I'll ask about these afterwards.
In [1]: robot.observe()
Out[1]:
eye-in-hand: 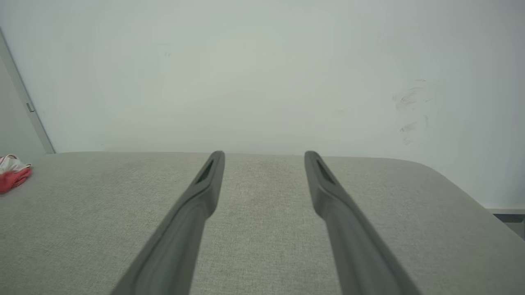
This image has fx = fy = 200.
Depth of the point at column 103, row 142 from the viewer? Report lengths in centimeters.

79.0 centimetres

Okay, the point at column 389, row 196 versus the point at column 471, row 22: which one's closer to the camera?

the point at column 389, row 196

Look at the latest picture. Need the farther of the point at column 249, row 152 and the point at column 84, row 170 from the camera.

the point at column 249, row 152

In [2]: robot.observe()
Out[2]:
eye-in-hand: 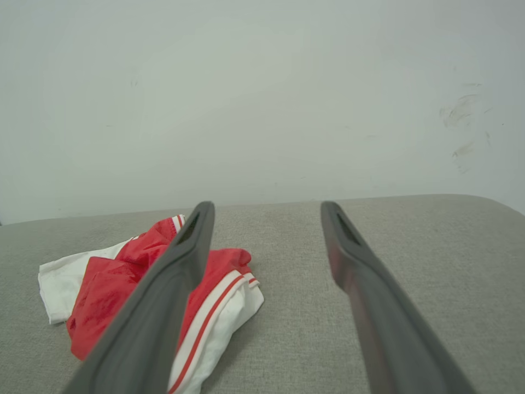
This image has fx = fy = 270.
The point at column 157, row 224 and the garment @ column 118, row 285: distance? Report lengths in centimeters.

11.8 centimetres

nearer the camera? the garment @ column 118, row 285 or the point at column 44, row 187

the garment @ column 118, row 285

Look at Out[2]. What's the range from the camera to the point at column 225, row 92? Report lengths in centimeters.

61.0 centimetres

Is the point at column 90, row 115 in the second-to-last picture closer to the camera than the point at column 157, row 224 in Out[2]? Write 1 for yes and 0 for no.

0

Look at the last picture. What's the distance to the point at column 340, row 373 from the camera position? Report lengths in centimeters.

20.6 centimetres

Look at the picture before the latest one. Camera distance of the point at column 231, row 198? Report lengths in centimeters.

33.6 centimetres

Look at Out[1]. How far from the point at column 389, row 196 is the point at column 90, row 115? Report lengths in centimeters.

99.2 centimetres

